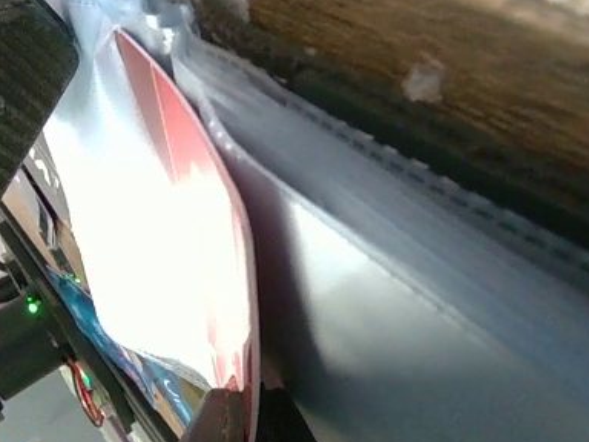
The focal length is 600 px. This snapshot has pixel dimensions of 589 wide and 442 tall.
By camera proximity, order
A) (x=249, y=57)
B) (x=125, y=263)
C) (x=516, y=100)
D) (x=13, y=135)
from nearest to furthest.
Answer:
(x=516, y=100) → (x=249, y=57) → (x=13, y=135) → (x=125, y=263)

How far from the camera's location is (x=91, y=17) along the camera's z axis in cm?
9.2

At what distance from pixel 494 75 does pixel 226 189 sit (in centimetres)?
3.5

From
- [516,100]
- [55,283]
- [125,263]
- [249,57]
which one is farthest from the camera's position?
[55,283]

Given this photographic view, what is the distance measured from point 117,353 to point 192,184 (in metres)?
0.251

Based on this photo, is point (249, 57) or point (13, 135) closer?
point (249, 57)

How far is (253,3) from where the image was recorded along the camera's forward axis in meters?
0.069

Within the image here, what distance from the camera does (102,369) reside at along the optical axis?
38.5 cm

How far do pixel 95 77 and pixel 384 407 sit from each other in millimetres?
73

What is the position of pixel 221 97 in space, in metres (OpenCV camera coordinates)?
(-0.009, -0.014, 0.069)

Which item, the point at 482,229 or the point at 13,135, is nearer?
the point at 482,229

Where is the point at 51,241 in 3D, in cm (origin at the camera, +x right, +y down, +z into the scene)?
(-12.4, 1.1, 29.6)

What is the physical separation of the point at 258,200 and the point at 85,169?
0.245 ft

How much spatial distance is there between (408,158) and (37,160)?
0.626 feet

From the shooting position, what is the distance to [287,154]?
0.062m

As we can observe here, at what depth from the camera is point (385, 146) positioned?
0.209 ft

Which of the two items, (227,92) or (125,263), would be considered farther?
(125,263)

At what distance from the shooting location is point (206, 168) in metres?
0.076

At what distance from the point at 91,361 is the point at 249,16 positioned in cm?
36.3

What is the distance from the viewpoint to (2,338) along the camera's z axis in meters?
0.408

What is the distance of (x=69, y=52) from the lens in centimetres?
10.0

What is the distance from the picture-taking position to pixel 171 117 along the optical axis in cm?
7.9

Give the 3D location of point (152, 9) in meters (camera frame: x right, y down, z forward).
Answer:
(-0.018, -0.027, 0.076)
